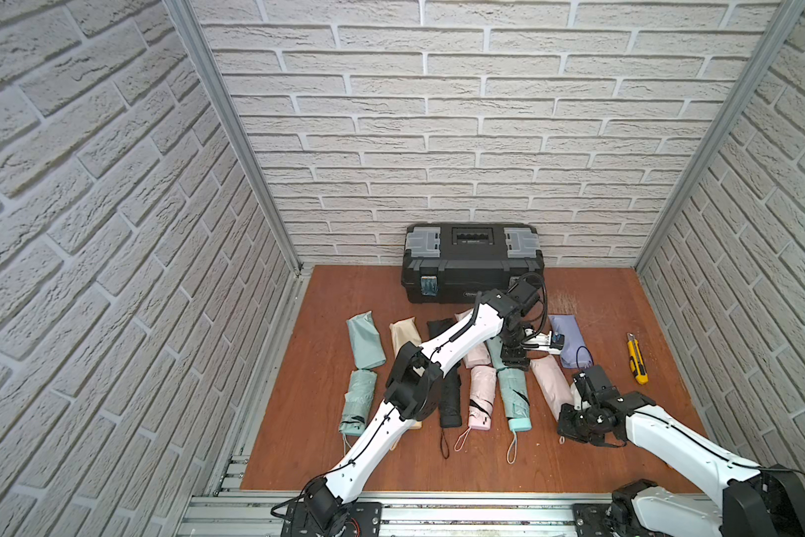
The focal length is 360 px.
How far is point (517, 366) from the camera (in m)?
0.874
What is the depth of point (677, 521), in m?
0.553
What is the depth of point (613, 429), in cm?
63.8
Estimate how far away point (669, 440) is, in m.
0.532
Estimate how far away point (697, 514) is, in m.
0.527
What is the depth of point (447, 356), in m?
0.648
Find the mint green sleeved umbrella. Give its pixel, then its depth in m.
(514, 396), 0.903 m
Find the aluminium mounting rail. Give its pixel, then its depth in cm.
(406, 523), 76.7 cm
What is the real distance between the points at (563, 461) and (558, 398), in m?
0.143
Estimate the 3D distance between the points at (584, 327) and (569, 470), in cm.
41.9
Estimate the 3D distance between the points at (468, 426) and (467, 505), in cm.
16.8
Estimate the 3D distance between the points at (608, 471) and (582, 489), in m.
0.079
